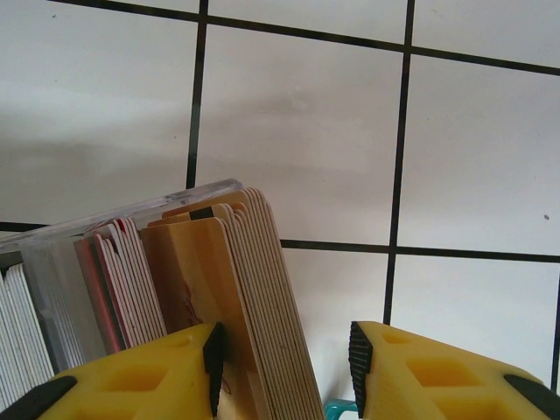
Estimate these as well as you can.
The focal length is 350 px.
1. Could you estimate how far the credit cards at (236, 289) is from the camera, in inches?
The credit cards at (236, 289) sits about 3.3 in away.
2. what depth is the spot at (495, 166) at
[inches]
The camera is 7.1 in from the spot at (495, 166).
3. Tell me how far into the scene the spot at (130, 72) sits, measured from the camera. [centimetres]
The camera is 15.2 cm from the spot at (130, 72).
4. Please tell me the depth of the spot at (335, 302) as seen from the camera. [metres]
About 0.169 m from the camera.
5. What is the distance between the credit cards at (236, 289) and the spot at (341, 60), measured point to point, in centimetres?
It comes to 12.9 cm.
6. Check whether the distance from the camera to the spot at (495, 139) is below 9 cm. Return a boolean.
False
